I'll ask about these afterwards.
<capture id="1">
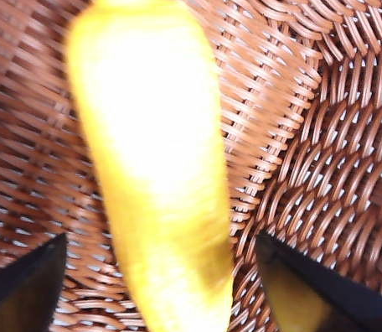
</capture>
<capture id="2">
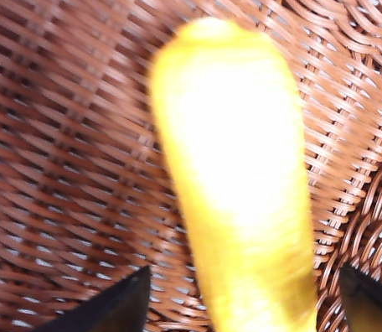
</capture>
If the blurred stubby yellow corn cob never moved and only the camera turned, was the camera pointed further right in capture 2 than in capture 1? no
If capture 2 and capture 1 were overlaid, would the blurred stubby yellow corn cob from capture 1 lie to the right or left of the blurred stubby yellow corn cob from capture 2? left
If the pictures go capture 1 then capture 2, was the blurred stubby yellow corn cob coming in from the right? no
